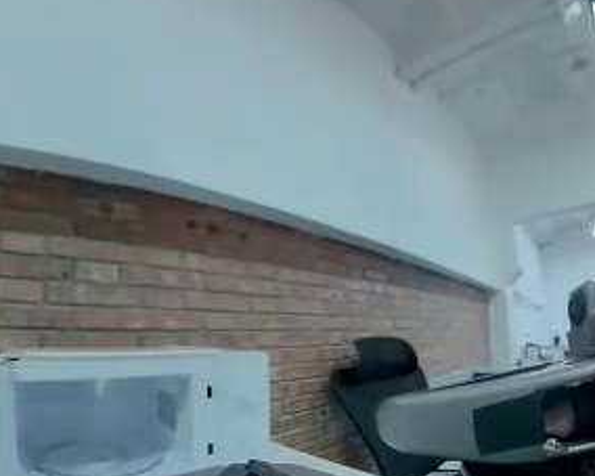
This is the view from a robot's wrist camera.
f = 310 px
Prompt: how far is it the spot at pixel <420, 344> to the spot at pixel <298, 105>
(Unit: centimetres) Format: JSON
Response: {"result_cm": 144.1}

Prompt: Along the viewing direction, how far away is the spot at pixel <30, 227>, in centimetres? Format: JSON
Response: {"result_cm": 61.2}

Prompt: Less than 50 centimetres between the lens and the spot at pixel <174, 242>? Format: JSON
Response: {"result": false}

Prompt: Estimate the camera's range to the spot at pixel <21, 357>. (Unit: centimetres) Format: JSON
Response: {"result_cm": 30.7}

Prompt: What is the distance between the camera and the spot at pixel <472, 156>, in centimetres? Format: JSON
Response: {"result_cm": 327.4}

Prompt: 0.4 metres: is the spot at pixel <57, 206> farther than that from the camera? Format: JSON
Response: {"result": true}

